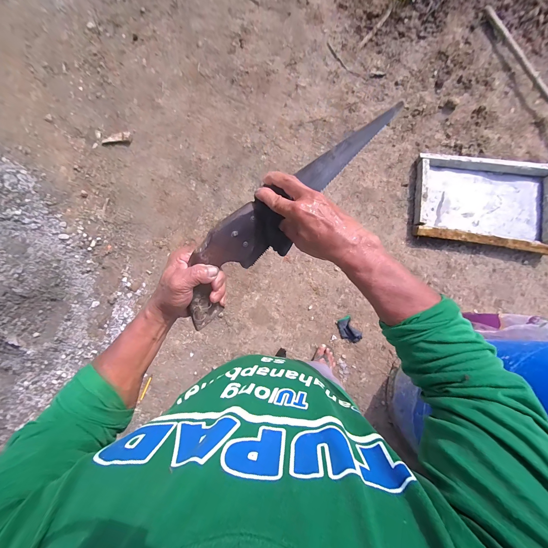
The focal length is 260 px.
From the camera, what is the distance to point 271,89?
1.688m

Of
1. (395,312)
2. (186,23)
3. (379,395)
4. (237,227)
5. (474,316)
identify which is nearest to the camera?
(395,312)

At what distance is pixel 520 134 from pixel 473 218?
0.660 m

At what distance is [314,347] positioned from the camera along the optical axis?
1338 mm

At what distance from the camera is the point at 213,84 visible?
169.9cm

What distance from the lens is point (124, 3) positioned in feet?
6.247

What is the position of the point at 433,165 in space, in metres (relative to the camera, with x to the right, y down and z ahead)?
(0.950, -0.644, 1.547)

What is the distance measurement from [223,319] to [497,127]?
2014 mm

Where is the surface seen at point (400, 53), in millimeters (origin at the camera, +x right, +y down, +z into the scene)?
(829, -1444, 1701)

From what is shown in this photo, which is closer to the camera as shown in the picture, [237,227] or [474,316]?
[237,227]

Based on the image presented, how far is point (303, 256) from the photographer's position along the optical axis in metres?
1.420

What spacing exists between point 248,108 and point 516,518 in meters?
1.955

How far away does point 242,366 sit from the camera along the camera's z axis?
0.370m

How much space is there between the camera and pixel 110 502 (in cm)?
17.0

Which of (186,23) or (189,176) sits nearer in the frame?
(189,176)

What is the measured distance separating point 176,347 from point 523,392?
1.409 meters

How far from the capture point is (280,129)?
5.293 ft

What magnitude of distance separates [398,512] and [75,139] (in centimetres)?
226.0

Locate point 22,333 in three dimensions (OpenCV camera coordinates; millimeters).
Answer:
(-1323, 311, 1369)

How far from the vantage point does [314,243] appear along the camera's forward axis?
0.317 meters

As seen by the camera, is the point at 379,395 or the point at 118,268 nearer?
the point at 379,395

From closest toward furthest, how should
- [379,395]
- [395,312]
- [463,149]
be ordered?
[395,312]
[379,395]
[463,149]

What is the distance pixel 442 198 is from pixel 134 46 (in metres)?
2.277
